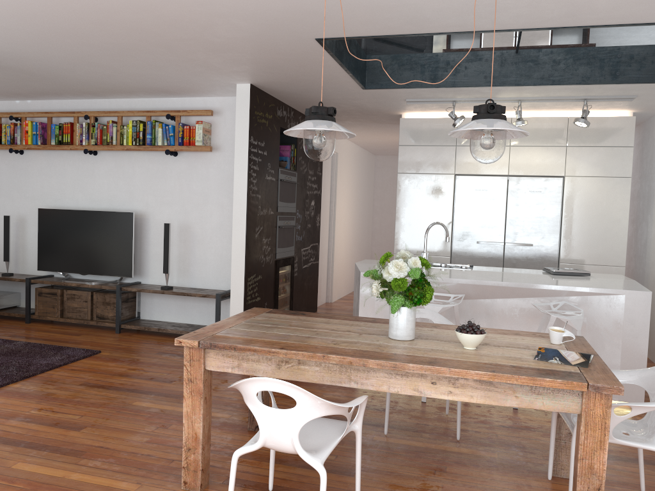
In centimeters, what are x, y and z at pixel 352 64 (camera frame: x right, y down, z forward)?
(20, -150, 470)

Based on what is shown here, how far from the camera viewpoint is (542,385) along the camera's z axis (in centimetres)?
221

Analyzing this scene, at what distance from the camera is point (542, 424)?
12.3 ft

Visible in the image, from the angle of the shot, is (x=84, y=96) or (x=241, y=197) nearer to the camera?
(x=241, y=197)

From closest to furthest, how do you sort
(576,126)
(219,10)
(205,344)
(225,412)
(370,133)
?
(205,344), (219,10), (225,412), (576,126), (370,133)

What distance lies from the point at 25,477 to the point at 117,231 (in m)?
3.65

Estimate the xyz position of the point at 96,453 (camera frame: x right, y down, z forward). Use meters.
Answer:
(-1.24, 1.12, 3.06)

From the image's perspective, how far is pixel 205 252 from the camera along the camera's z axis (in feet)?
19.8

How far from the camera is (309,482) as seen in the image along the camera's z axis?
283cm

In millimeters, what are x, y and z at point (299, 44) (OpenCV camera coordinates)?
(-194, -1399, 3946)

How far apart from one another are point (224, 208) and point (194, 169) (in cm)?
54

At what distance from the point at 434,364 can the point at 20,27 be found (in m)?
3.50

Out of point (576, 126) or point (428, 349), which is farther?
point (576, 126)

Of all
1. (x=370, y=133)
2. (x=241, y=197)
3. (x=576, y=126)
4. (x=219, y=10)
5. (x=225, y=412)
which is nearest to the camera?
(x=219, y=10)

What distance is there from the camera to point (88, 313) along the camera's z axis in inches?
241

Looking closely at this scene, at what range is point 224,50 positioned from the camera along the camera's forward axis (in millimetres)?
4176

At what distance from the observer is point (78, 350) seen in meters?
5.09

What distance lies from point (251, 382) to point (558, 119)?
4976 millimetres

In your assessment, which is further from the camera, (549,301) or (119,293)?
(119,293)

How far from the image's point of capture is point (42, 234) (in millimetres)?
6352

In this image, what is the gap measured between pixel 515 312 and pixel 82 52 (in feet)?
12.8

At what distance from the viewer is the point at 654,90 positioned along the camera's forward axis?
16.0 feet

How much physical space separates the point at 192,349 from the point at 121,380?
2.03 meters
